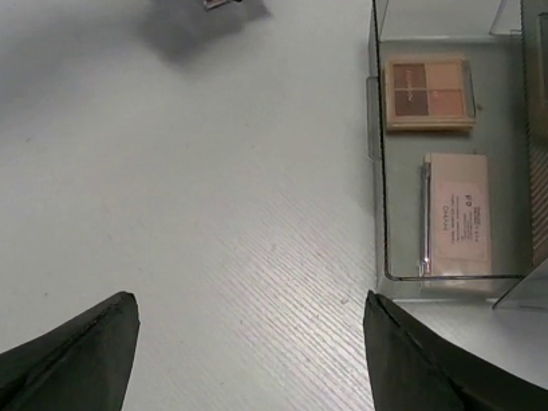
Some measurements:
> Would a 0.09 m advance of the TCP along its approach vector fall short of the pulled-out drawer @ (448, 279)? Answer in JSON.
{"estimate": true}
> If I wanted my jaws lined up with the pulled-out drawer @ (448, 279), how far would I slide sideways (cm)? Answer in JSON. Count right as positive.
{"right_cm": 12.2}
